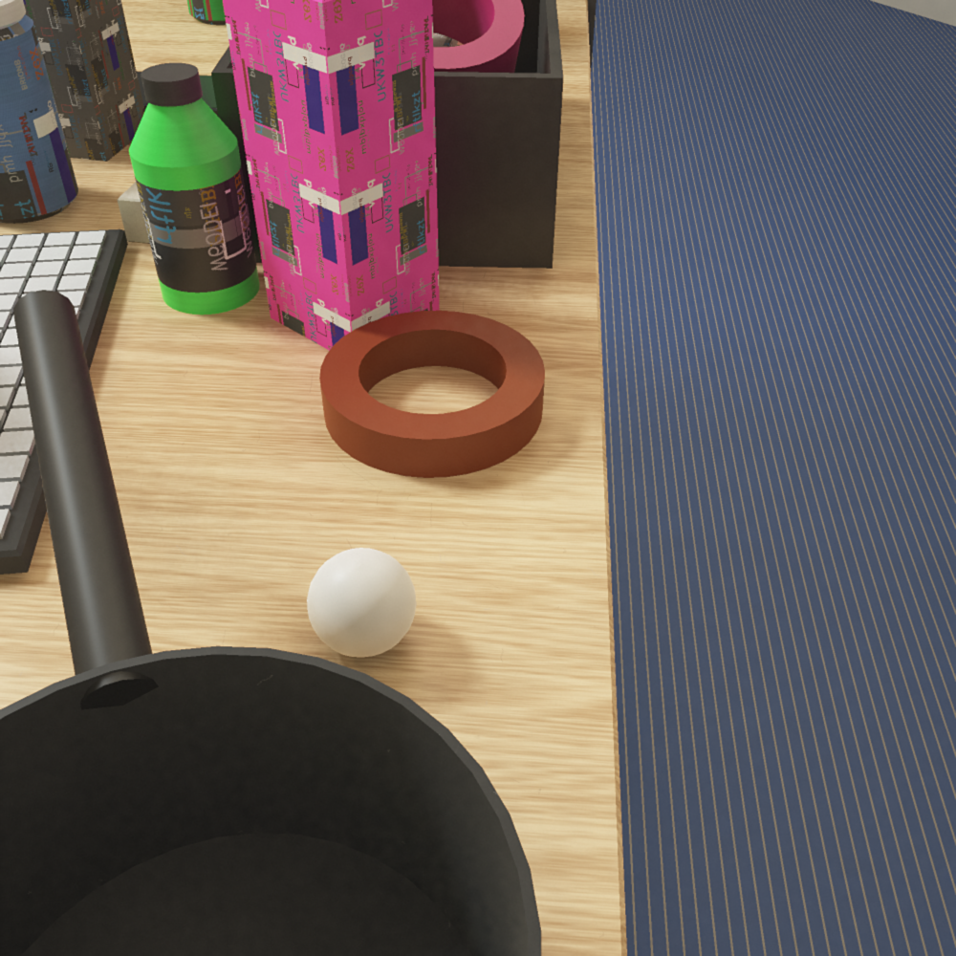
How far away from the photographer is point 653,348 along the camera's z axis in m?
2.04

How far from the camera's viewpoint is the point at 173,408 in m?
0.53

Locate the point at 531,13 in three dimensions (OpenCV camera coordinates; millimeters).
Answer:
(43, -379, 820)

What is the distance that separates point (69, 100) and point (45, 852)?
0.61 m

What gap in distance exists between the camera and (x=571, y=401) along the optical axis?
1.754 ft

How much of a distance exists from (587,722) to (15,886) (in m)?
0.20

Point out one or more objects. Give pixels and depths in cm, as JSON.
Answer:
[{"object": "bottle", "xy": [192, 196], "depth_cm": 55.2}]

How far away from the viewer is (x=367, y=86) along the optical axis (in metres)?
0.48

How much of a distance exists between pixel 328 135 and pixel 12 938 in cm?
35.5

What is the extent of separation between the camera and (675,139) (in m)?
2.85

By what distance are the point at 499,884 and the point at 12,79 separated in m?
0.59

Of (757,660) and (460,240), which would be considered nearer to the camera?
(460,240)

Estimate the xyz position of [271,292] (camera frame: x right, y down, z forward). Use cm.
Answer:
(-12.0, -10.8, 58.1)

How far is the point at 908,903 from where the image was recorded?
1159 mm

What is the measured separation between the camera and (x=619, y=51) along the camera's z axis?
342.4 cm

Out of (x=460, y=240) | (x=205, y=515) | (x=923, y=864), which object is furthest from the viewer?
(x=923, y=864)

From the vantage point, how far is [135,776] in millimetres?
307

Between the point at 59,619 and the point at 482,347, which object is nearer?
the point at 59,619
